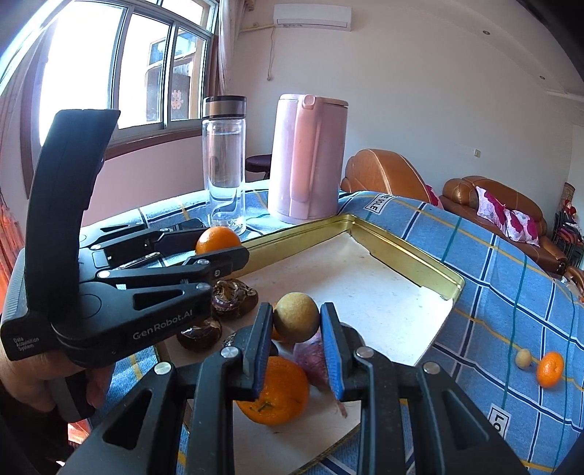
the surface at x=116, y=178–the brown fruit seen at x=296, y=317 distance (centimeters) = 136.8
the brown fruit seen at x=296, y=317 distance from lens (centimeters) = 11.1
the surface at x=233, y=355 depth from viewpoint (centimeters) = 7.5
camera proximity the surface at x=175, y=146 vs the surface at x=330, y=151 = surface at x=330, y=151
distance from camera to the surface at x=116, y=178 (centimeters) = 92.1
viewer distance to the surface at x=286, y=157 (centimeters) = 34.7
